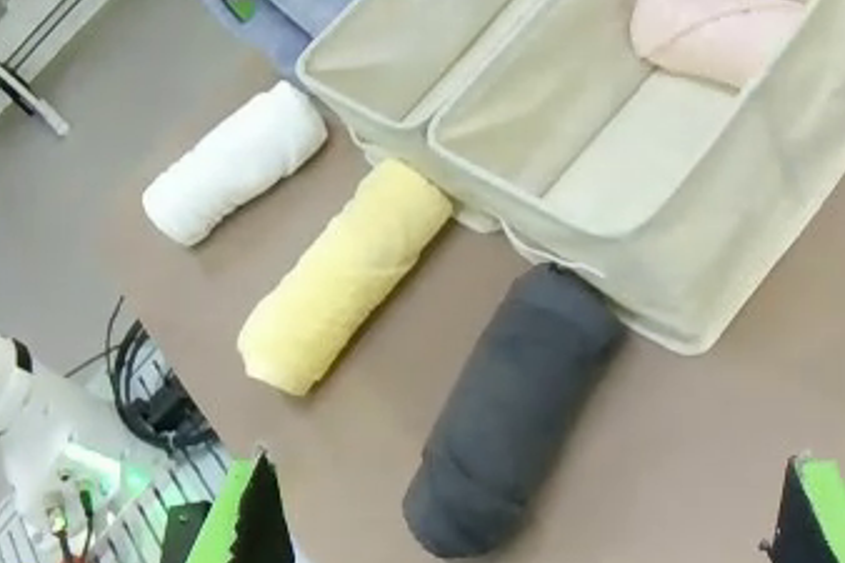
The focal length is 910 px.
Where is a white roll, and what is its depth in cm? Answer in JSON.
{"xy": [266, 141], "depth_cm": 92.3}
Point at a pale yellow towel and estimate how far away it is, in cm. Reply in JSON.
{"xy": [348, 271], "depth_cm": 73.9}
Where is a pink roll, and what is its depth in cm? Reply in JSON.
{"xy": [698, 23], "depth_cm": 69.5}
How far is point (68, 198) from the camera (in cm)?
310.2
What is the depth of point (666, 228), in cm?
52.8
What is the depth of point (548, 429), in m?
0.589
